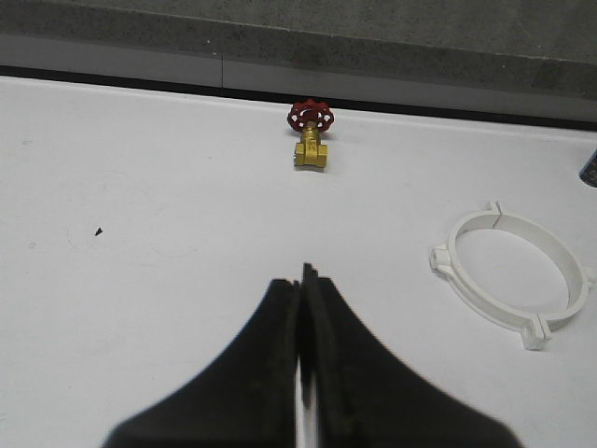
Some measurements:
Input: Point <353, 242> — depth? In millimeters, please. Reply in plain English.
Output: The camera sees point <353, 242> at a depth of 429 millimeters.
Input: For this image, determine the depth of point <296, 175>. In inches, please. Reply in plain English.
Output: In this image, the depth of point <296, 175> is roughly 19.1 inches.
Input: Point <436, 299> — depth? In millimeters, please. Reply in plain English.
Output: Looking through the camera, point <436, 299> is about 394 millimeters away.
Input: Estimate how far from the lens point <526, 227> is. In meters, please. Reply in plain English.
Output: Looking through the camera, point <526, 227> is about 0.453 meters away.
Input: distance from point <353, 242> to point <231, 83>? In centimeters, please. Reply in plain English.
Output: Point <353, 242> and point <231, 83> are 26.7 centimeters apart.
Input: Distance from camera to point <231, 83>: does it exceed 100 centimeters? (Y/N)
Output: N
